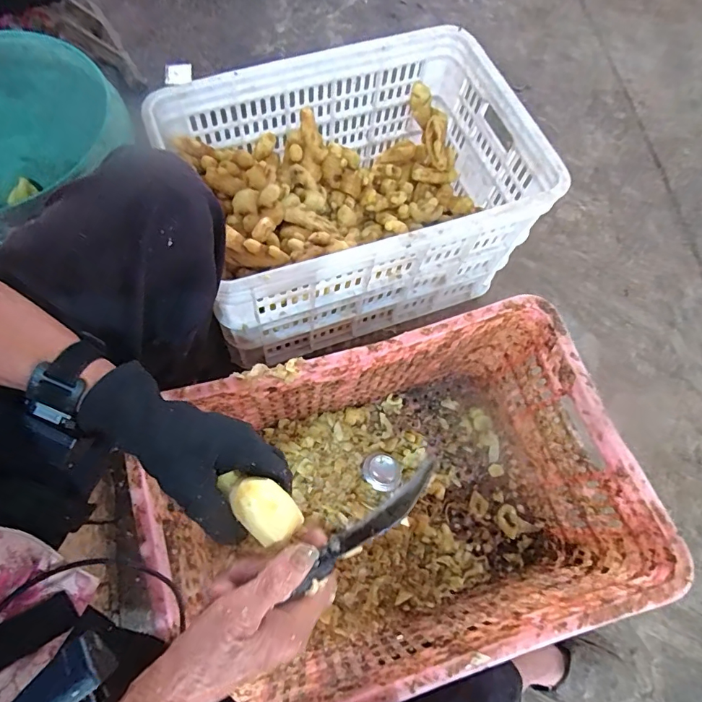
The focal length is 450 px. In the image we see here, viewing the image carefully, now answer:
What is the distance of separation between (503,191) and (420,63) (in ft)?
0.832

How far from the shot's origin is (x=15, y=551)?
1.086 ft

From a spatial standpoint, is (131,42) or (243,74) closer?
(243,74)

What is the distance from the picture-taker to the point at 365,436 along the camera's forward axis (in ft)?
2.430

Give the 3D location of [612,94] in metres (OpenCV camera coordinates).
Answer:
(0.607, -0.598, 1.114)

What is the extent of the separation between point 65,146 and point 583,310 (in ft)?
3.189

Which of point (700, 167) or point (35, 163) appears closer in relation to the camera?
point (35, 163)

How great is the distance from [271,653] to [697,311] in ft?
3.250

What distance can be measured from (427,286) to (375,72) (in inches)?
13.97

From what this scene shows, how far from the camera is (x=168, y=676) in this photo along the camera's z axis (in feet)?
0.844

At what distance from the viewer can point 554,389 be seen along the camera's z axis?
0.584 metres

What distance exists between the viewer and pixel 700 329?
0.892 meters

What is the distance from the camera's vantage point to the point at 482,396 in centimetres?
79.0

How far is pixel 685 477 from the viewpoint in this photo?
0.786 metres

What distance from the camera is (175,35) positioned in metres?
1.106

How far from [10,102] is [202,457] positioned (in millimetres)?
659

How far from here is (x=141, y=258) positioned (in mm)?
368

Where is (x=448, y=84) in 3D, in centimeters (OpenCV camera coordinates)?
(16.4, -45.2, 79.6)

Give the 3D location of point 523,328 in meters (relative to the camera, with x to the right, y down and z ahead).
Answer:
(0.229, -0.028, 0.617)

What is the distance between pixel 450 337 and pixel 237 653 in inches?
16.13

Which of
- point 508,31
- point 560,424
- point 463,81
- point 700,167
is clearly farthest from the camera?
point 508,31

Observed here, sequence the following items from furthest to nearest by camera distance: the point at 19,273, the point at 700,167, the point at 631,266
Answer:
the point at 700,167, the point at 631,266, the point at 19,273
